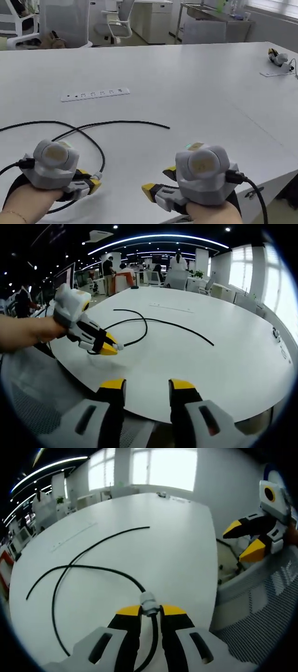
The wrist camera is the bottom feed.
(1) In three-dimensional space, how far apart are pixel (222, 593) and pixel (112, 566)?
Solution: ~29.1 cm
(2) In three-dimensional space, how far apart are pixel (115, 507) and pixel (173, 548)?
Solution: ~61.9 cm
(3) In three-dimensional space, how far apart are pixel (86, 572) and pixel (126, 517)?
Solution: ~38.1 cm
